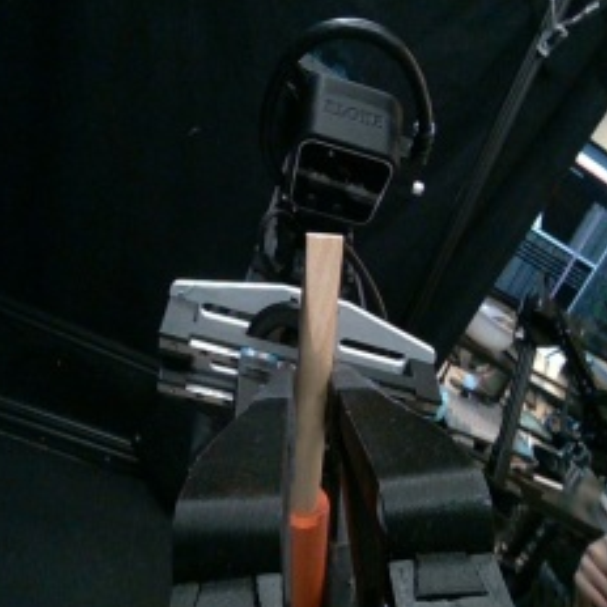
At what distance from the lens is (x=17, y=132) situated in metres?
0.537

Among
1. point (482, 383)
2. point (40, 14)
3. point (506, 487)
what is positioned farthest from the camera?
point (482, 383)

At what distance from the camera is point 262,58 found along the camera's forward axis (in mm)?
554

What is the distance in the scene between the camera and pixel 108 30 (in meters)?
0.521

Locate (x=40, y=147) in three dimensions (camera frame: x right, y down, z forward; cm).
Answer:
(-35.2, -15.6, 54.6)

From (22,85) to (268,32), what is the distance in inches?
12.59

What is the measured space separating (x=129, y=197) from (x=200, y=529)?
1.896 feet

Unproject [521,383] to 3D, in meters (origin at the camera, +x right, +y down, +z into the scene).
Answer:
(0.402, 0.110, 0.749)

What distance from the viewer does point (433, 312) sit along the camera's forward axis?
2.361 feet

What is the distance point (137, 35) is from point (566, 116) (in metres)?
0.622

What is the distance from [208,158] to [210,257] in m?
0.110

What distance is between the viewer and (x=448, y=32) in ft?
1.891

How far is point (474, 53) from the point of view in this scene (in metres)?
0.592

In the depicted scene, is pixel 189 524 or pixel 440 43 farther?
pixel 440 43

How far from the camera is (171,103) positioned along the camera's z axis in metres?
0.553

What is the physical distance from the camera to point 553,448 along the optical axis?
1099 mm

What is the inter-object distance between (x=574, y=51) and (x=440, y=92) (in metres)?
0.202

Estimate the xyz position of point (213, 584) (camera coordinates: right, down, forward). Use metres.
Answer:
(-0.015, 0.036, 0.069)

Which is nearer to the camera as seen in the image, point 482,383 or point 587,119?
point 587,119

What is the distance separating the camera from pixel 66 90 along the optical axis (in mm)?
532

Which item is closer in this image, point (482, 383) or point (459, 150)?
point (459, 150)

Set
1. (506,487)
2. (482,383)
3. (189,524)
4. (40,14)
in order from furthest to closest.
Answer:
(482,383), (506,487), (40,14), (189,524)
